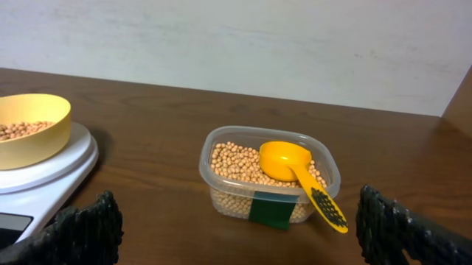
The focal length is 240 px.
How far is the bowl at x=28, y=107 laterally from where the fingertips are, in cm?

28.0 centimeters left.

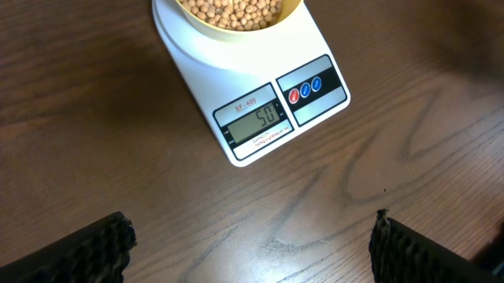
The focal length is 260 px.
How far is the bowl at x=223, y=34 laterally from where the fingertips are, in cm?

2.4 centimeters left.

